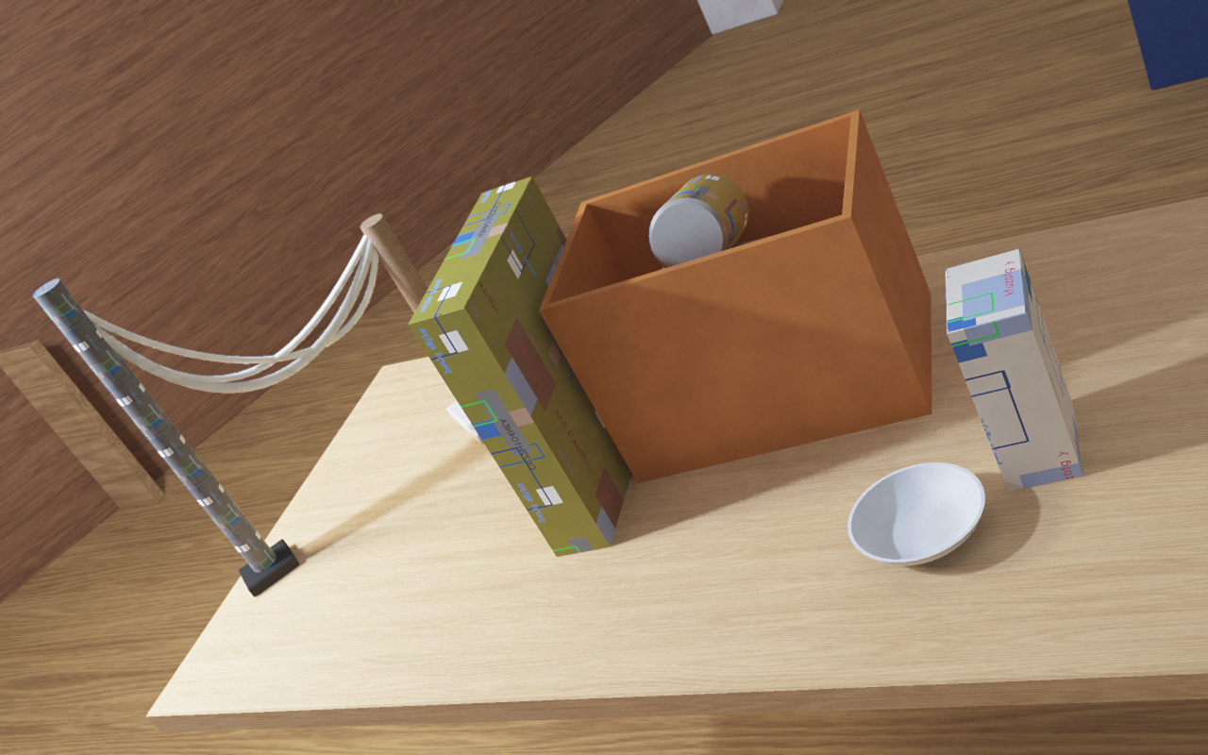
From where the picture was taken, the can @ (698, 220) is about 1.21 m away.
From the can @ (698, 220) to the box @ (522, 369) it is 0.21 m.
From the lens, pixel (803, 499) is about 1.21 m away.
